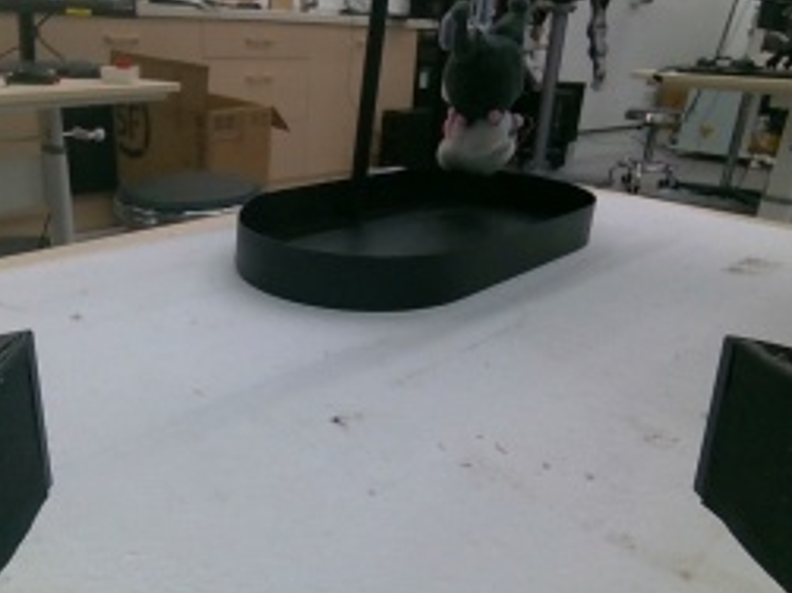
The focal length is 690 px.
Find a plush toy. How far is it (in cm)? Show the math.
Position in the image: (487, 61)
Edges: (484, 29), (484, 171)
Apparent span = 171 − 29 = 142 px
Actual span ≈ 10.1 cm
Distance from the camera = focal length × actual span ÷ apparent span = 690 × 10.1 ÷ 142 = 49.1 cm
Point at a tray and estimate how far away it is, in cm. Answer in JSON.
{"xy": [364, 238], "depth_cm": 47.5}
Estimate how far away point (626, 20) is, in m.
3.92
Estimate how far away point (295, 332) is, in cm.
33.1
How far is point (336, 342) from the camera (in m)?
0.32
